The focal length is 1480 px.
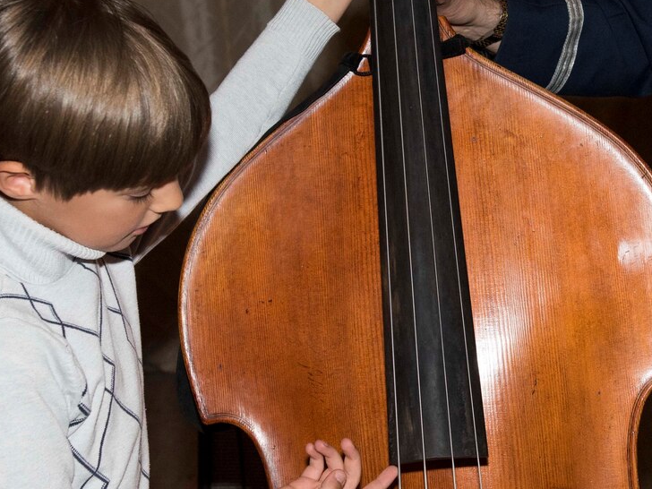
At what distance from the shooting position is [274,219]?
1250 millimetres

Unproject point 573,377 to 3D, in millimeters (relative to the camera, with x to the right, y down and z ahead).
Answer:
(204, 110, 1214)

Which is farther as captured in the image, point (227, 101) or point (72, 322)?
point (227, 101)

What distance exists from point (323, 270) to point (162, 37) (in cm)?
24

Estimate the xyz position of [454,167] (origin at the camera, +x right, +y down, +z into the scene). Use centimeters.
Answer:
(11, -7, 125)

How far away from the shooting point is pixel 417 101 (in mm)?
1254

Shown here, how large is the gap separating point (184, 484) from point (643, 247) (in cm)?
164

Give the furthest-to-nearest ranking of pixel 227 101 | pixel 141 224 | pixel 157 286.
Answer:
pixel 157 286 → pixel 227 101 → pixel 141 224

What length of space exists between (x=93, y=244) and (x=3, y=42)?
0.55ft

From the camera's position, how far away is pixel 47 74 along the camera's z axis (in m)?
1.08

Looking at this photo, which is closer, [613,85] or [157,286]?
[613,85]

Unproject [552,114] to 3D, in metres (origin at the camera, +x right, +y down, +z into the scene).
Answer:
(0.19, -0.11, 1.26)

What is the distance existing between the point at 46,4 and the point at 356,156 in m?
0.30

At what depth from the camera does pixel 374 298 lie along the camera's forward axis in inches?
48.6

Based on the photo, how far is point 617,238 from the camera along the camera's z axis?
4.05ft

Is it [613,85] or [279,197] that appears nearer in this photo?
[279,197]

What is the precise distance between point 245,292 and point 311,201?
94 millimetres

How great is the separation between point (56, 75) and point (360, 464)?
381 millimetres

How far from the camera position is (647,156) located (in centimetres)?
313

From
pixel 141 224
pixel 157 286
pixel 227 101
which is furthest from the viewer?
pixel 157 286

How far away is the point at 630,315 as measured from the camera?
1224mm

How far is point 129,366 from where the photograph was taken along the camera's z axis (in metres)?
1.28

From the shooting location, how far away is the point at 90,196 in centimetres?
111
